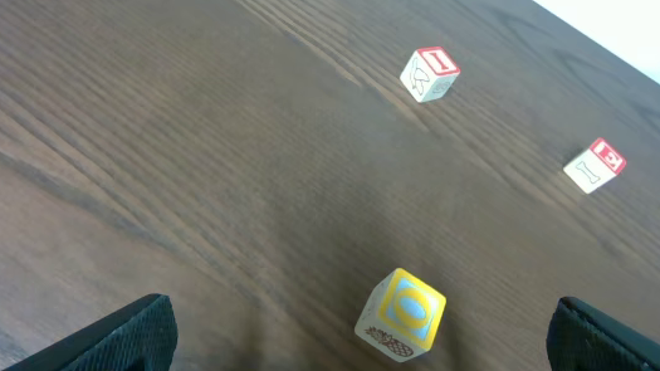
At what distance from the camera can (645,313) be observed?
278 mm

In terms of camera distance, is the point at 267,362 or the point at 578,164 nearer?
the point at 267,362

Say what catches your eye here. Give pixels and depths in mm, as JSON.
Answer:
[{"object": "yellow block", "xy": [401, 312], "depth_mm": 191}]

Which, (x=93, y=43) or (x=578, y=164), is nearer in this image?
(x=93, y=43)

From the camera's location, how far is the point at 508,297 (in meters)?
0.25

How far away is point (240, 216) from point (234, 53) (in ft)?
0.42

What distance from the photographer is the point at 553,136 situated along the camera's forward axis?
0.36 metres

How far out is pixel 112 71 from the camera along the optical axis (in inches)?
9.82

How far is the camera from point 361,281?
226 millimetres

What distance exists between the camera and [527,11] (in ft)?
1.62

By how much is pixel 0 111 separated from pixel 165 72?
0.09m

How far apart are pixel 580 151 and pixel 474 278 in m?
0.20

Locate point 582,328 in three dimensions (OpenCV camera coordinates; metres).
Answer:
(0.051, 0.029, 0.079)

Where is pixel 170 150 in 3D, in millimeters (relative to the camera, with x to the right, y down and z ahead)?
(-89, -20, 233)

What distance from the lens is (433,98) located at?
0.33 metres

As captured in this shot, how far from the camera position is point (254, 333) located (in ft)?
0.64

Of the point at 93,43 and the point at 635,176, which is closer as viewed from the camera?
the point at 93,43

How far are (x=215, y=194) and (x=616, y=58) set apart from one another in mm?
551
